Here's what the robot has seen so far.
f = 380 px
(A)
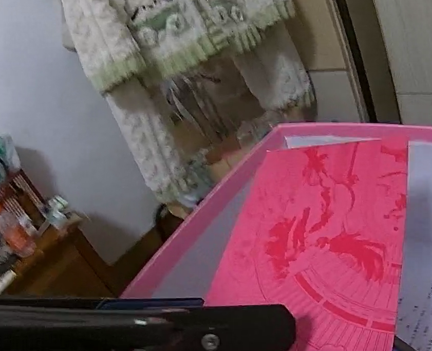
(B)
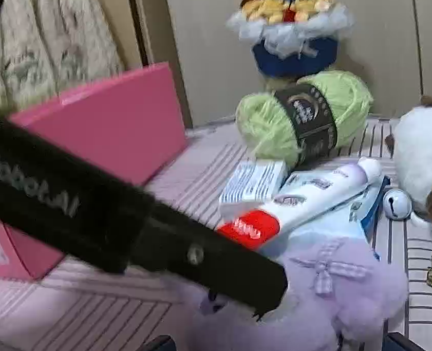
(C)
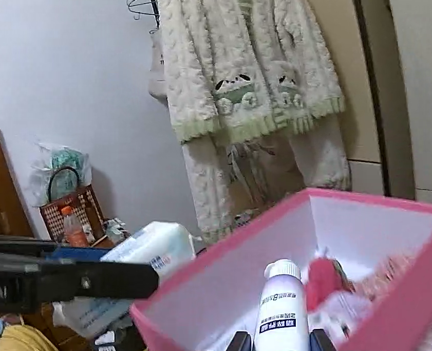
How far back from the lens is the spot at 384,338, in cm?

25.9

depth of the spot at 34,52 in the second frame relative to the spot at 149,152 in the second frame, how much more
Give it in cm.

64.2

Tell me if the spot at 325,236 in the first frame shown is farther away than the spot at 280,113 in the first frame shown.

No

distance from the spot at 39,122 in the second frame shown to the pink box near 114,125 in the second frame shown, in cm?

9.4

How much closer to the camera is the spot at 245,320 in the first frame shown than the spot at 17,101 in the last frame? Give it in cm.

126.3

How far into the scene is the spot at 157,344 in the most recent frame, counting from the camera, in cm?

31.8

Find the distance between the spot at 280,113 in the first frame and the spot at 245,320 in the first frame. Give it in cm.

106.8

